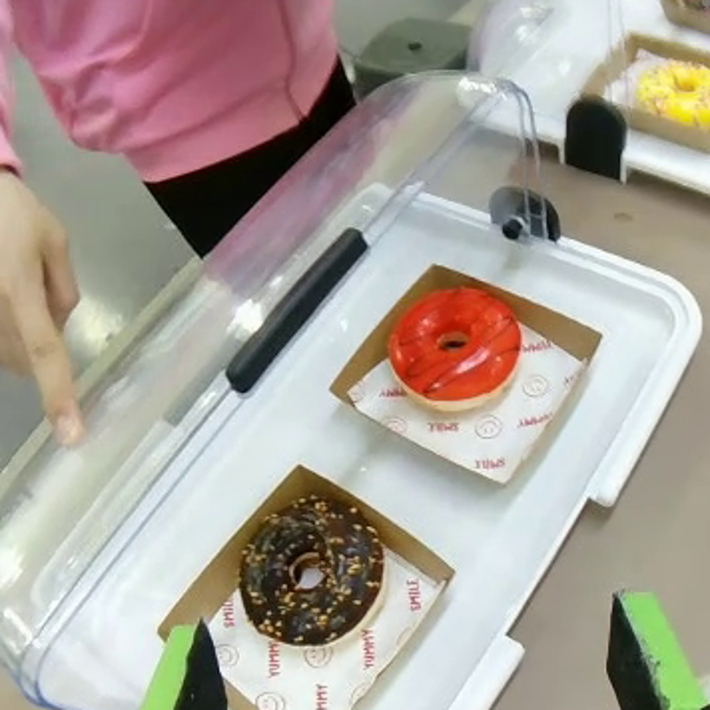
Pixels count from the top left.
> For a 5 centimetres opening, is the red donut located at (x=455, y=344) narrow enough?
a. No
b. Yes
a. No
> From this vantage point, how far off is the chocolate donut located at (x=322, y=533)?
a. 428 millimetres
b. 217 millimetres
a. 428 millimetres
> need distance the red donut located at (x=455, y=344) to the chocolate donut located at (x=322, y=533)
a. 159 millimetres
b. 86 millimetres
a. 159 millimetres
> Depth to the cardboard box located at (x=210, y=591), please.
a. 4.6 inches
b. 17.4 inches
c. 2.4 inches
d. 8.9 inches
b. 17.4 inches
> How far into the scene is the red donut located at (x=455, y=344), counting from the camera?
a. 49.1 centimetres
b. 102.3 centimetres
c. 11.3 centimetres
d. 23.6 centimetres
a. 49.1 centimetres
